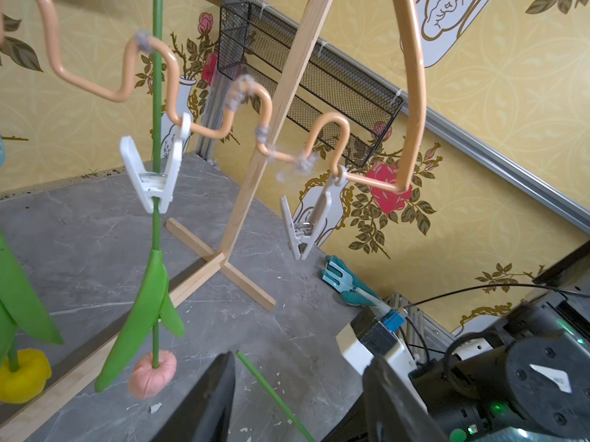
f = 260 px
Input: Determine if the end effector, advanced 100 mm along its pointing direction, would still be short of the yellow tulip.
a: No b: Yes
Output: a: No
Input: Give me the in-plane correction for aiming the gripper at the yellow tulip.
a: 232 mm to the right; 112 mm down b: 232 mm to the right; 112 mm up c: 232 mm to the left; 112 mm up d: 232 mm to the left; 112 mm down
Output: d: 232 mm to the left; 112 mm down
